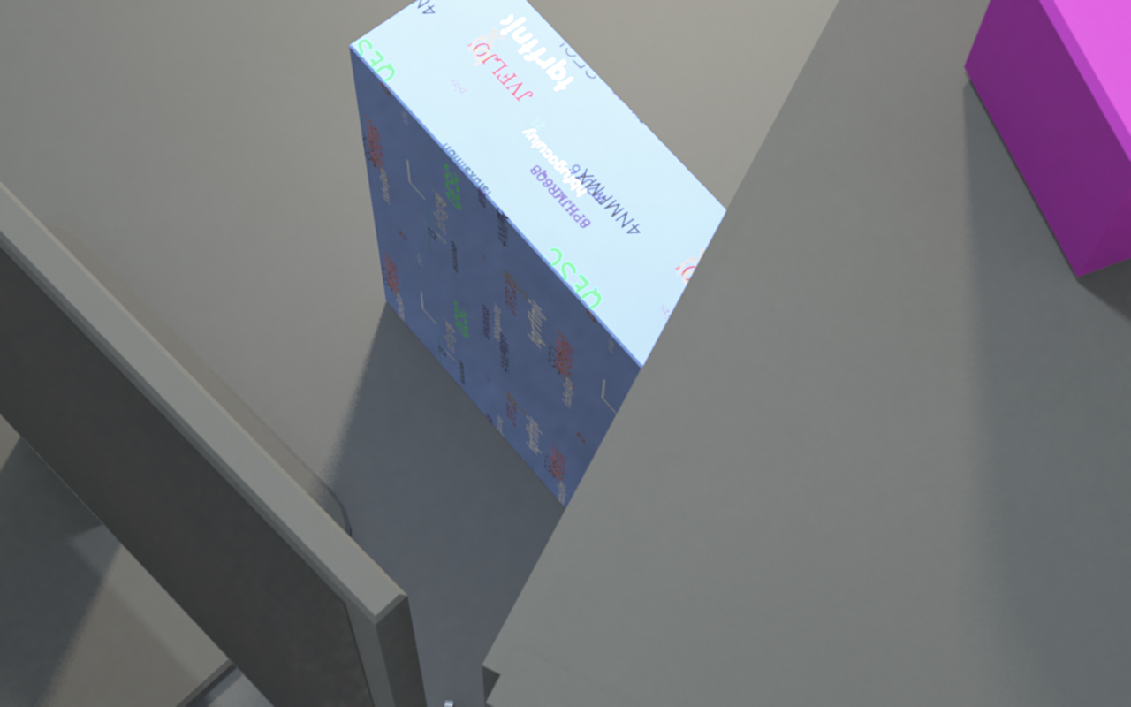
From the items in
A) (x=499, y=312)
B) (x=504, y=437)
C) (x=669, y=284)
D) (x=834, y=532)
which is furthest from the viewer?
(x=504, y=437)

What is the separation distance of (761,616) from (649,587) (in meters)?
0.019

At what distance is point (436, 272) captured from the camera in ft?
2.532

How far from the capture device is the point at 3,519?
2.686 ft

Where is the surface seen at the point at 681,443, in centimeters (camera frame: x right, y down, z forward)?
(2.0, 1.5, 33.2)

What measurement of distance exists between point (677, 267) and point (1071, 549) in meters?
0.332

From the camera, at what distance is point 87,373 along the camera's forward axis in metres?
0.421

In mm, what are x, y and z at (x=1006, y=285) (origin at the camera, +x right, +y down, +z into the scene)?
(78, -12, 346)

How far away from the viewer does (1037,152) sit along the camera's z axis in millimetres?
344

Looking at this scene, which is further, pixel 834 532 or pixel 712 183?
pixel 712 183

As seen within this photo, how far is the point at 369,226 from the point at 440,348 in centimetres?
7.9

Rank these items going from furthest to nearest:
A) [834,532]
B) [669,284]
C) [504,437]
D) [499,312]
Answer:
[504,437]
[499,312]
[669,284]
[834,532]

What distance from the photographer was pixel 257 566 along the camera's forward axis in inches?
16.69

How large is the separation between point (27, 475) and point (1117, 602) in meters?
0.597

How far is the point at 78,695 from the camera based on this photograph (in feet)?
2.591

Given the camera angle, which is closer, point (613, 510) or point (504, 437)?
point (613, 510)

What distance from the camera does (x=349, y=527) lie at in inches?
32.39

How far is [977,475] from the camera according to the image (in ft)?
1.087

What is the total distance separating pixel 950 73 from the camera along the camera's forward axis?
0.363m

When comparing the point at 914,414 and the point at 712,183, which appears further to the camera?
the point at 712,183

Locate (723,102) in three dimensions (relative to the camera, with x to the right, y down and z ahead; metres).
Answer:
(0.074, -0.118, 0.920)

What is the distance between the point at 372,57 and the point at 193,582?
0.208 metres

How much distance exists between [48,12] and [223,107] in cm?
10.1
